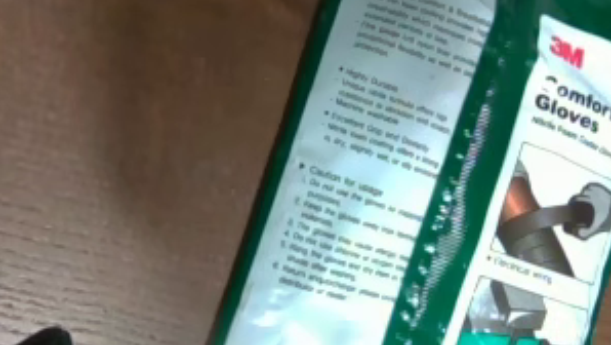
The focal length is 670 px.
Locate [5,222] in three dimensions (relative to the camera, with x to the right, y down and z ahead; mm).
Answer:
(-90, 15, 204)

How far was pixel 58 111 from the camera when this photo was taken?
0.207 meters

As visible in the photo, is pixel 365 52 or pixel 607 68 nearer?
pixel 365 52

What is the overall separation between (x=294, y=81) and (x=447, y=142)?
56 millimetres

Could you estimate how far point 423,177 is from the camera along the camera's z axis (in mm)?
221

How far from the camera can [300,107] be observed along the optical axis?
0.217 m

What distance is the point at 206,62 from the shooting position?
0.708 feet

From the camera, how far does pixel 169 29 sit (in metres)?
0.213

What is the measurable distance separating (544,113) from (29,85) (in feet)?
0.556

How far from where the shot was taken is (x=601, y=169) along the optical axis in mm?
238

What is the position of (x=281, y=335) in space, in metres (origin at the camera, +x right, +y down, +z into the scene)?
(-0.007, 0.051, 0.213)

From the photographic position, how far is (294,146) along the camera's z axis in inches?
8.45

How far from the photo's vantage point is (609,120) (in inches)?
9.36

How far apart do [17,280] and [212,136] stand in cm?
7.2

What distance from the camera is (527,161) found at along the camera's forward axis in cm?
22.8

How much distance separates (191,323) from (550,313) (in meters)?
0.122

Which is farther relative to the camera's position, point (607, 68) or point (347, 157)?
point (607, 68)

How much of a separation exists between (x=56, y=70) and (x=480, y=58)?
0.454 feet

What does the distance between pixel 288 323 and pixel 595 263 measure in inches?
4.51

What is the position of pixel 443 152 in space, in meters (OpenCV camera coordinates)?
(0.047, -0.007, 0.222)

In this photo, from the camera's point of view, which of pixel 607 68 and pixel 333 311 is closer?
pixel 333 311
